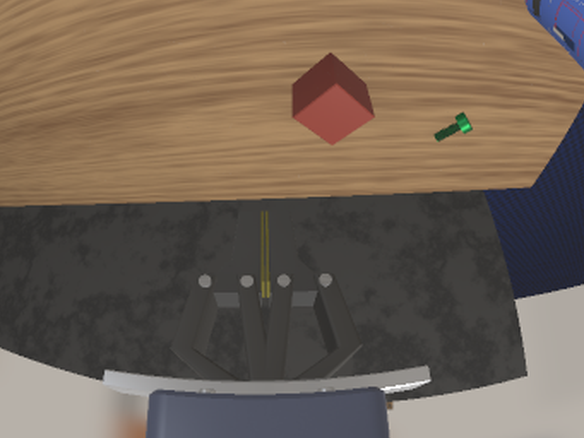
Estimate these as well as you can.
Out of point 554,120 and the block at 331,100, which is closer in?
block at 331,100
Judging from the image, how far is the block at 331,100 from point 500,223? Answer in centimetres. Number only.
255.4
Does the camera see point 367,86 at a greater distance than point 500,154? Yes or no?
No
What's the distance to the bolt at 454,127 from the camera position? Answer in centimetres. Number only.
28.2
camera to point 447,72 distance pls
Answer in centimetres. Number only.
24.2
More than 81cm between the camera and point 110,187? Yes or no?
No
What's the camera depth reading for point 500,223? Answer in centimetres. Number only.
223.3
